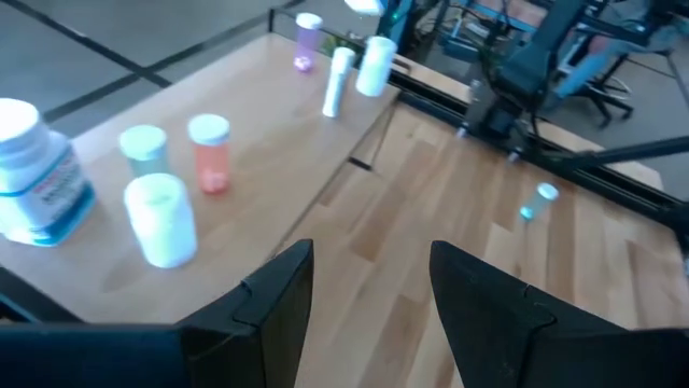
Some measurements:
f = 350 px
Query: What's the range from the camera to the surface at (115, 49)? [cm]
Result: Maybe 200.9 cm.
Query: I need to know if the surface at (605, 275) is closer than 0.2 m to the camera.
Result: no
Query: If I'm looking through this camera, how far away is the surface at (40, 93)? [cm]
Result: I'd estimate 166.2 cm.
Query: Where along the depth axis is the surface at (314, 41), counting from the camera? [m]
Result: The camera is 0.409 m from the surface at (314, 41).
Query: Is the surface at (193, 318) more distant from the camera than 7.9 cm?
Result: no
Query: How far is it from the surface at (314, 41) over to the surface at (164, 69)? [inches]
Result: About 76.6 in apart.
